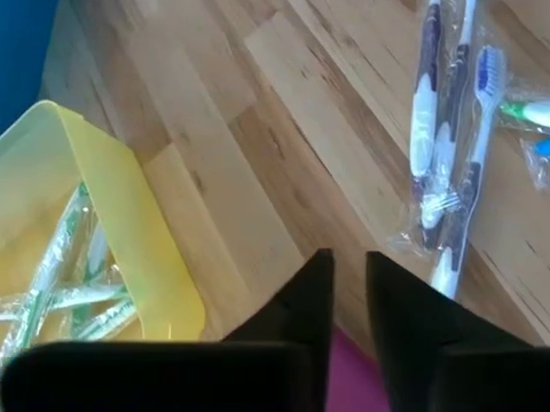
- quick one: does the magenta cloth at (355, 394) move right or left to get to the yellow bin at (53, 153)?
- Left.
- Should the magenta cloth at (355, 394) go down or up in the frame in order to reach the yellow bin at (53, 153)?
- Up.
